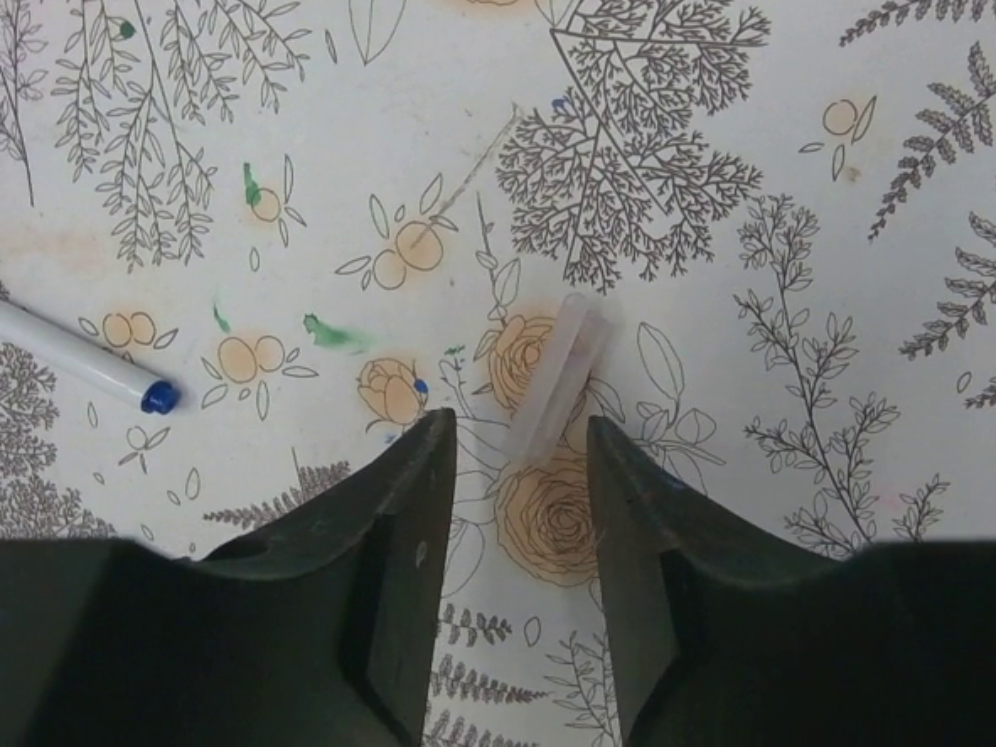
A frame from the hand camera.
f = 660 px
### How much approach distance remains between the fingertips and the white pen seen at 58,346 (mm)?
34 mm.

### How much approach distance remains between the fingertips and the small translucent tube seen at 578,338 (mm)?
25 mm.

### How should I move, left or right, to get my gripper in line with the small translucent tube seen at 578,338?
Right.

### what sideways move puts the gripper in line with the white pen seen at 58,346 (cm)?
Left by 13 cm.

